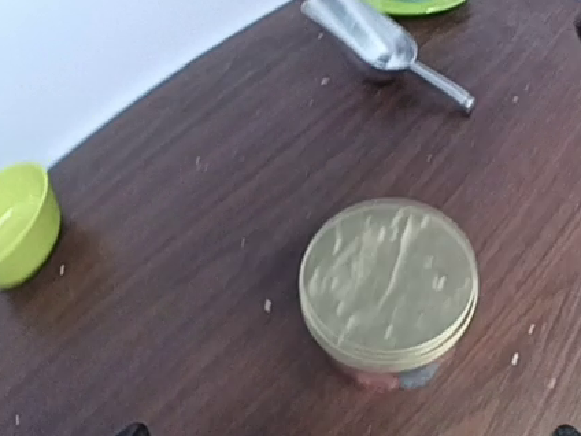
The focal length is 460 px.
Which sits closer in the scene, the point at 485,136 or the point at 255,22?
the point at 485,136

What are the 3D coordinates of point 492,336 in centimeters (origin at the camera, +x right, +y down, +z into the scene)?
(11.4, 6.8, 23.9)

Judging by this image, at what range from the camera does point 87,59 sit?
420mm

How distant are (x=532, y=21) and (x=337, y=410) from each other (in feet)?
1.452

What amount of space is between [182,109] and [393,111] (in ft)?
0.661

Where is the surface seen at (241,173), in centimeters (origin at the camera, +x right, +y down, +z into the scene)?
(-3.8, -3.5, 36.0)

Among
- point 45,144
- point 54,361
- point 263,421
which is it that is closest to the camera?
point 263,421

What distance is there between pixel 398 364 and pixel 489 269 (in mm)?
115

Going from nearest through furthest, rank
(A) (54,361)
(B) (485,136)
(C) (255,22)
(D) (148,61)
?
(A) (54,361), (B) (485,136), (D) (148,61), (C) (255,22)

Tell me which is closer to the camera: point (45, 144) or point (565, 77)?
point (565, 77)

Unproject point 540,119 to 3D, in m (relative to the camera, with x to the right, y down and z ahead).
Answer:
(0.203, -0.081, 0.332)

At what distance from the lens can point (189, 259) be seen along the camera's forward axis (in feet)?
1.048

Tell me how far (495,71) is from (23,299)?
45.3 cm

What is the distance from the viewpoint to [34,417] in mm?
266

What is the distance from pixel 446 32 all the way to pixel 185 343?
1.262 feet

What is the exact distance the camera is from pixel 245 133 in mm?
389

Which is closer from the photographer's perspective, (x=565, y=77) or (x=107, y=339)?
(x=107, y=339)

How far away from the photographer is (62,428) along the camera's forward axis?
0.847 feet

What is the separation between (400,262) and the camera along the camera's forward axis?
8.27 inches

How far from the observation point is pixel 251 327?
0.278 meters

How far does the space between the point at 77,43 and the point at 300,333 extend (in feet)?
1.152

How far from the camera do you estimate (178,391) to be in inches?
10.25

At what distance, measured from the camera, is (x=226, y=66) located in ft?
1.524
